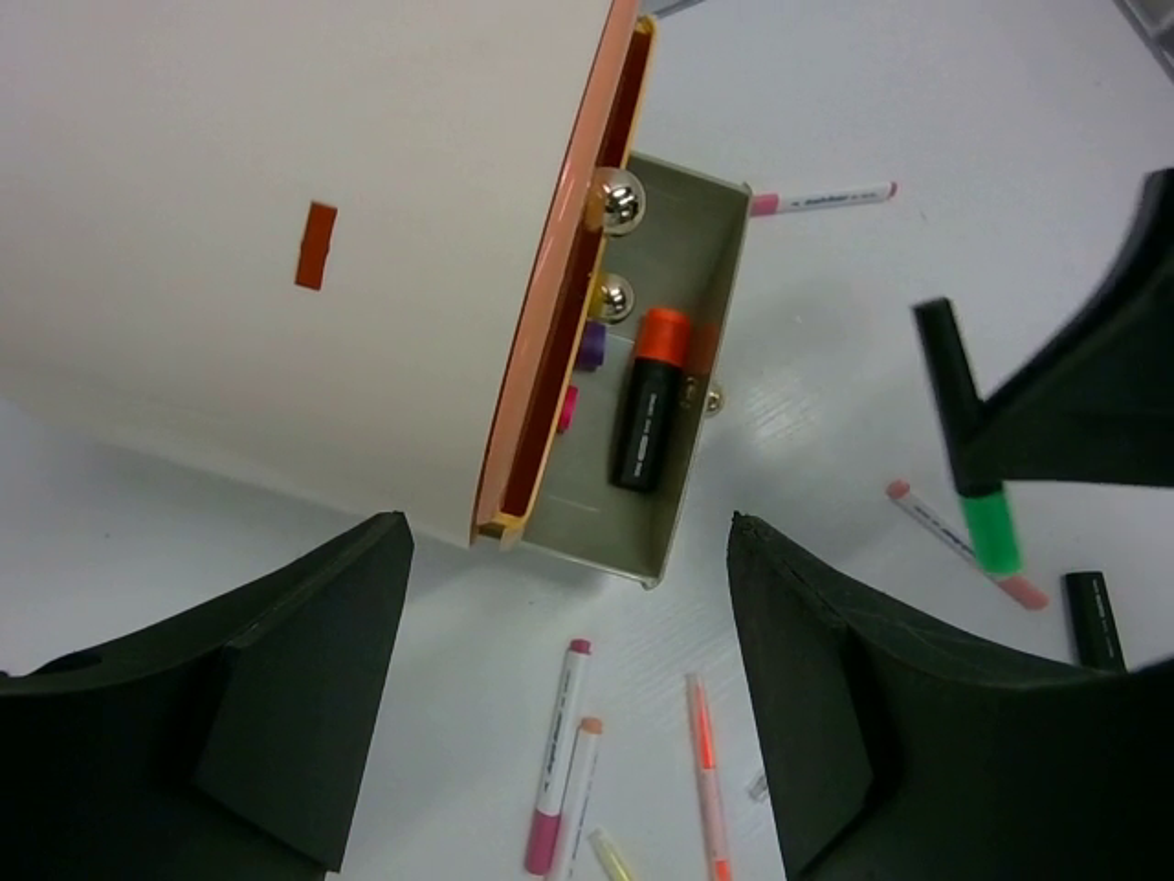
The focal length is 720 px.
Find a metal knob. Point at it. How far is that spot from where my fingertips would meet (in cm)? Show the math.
Where the fingertips would meet: at (561, 531), depth: about 14.9 cm
Metal knob: at (617, 200), depth: about 23.3 cm
Ahead = object depth - fingertip depth = 23.3 - 14.9 = 8.4 cm
Right of the fingertips: about 1.4 cm
Down from the fingertips: about -9.7 cm
Total distance = sqrt(ahead^2 + right^2 + down^2) = sqrt(8.4^2 + 1.4^2 + (-9.7)^2) = 12.9 cm
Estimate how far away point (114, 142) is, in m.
0.183
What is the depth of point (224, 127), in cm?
18.4
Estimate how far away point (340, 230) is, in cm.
18.8
